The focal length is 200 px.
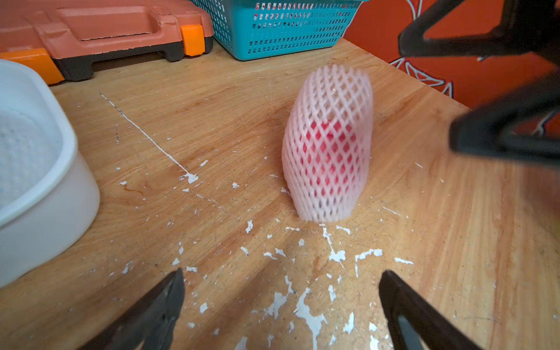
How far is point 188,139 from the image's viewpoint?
8.88 inches

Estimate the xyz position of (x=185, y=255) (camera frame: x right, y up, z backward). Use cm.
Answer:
(-7.7, -6.4, -15.4)

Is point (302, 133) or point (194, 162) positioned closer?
point (302, 133)

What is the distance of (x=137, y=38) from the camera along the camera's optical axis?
0.852 feet

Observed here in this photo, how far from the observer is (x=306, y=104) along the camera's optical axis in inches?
6.45

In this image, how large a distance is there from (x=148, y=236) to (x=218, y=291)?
0.071 meters

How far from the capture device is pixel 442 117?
1.252ft

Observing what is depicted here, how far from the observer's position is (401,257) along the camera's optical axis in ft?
0.621

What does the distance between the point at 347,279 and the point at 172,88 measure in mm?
305

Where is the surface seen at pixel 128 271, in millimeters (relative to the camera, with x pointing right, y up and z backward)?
(-111, -69, -141)

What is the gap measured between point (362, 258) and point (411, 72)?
1.886ft

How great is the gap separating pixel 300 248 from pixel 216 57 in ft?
1.100

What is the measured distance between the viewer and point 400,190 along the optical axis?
241 mm

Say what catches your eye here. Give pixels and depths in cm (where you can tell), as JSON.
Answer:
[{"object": "apple", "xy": [330, 152], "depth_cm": 15.3}, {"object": "foam net", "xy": [333, 91]}]

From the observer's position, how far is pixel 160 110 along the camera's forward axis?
24.5 centimetres

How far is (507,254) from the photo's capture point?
215mm

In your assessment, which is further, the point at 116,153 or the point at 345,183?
the point at 116,153

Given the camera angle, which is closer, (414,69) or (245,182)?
(245,182)
